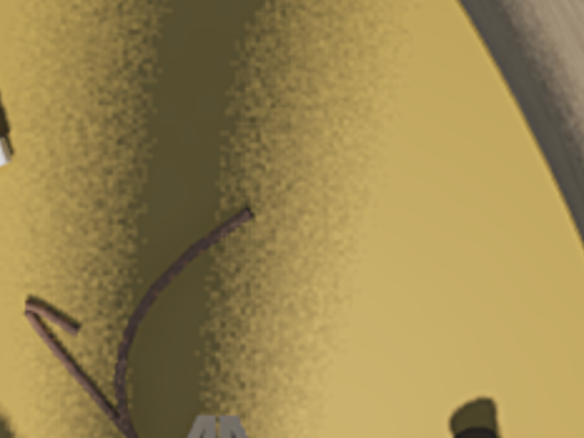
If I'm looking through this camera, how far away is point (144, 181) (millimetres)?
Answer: 249
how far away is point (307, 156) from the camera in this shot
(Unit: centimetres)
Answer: 24.4
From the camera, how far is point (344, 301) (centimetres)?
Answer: 26.2
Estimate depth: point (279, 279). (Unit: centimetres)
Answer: 26.0
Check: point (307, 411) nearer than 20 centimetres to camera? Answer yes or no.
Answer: No
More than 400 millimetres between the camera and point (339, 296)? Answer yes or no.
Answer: No
